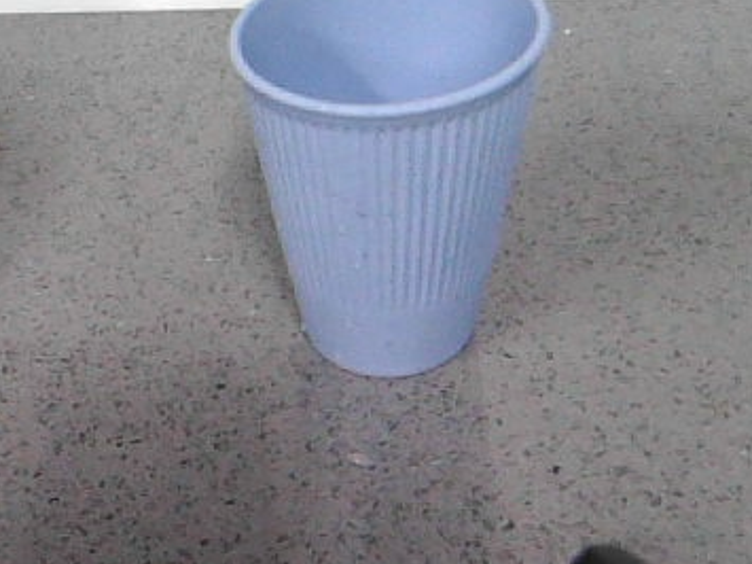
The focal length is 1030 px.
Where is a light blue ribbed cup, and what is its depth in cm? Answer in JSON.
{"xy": [386, 64], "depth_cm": 31.5}
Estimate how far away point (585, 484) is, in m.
0.291
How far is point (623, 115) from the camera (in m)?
0.413
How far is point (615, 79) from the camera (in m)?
0.431
